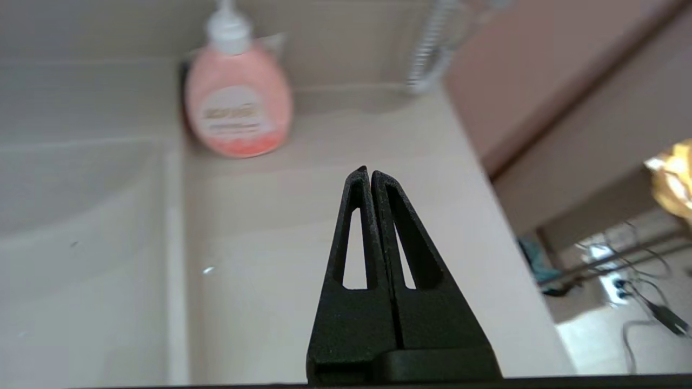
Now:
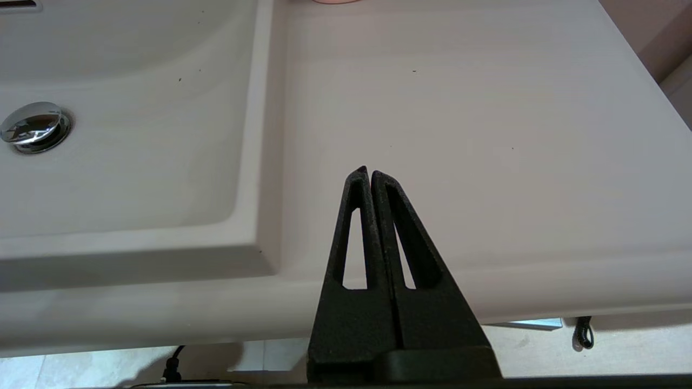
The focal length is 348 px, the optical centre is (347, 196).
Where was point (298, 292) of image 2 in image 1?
out of view
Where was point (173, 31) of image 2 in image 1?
[60, 196]
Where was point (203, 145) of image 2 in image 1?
[112, 339]
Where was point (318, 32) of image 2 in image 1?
[229, 196]
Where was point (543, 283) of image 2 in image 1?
out of view
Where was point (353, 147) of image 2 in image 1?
[274, 342]
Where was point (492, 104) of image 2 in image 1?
hidden
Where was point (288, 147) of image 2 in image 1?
[210, 350]
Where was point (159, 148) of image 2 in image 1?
[57, 344]
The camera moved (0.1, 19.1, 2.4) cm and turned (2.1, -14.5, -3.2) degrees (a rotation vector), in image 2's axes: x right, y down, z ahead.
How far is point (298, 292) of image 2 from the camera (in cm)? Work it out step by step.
In image 1: out of view, so can't triangulate
Estimated depth ≈ 23.7 cm
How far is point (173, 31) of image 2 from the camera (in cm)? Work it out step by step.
In image 1: (60, 196)
Lens distortion: small
Corrected for the turn = (60, 196) rotated by (-2.1, 14.5, 3.2) degrees = (185, 196)
Parallax in y = 196 - 31 = 165 px
Pixels from centre = 196 - 196 = 0 px
Depth = (focal length · move down - pixels from centre · move ahead) / parallax = (348 · 19.1 - 0 · 2.4) / 165 = (6646.8 - 0) / 165 = 6646.8 / 165 = 40.3 cm
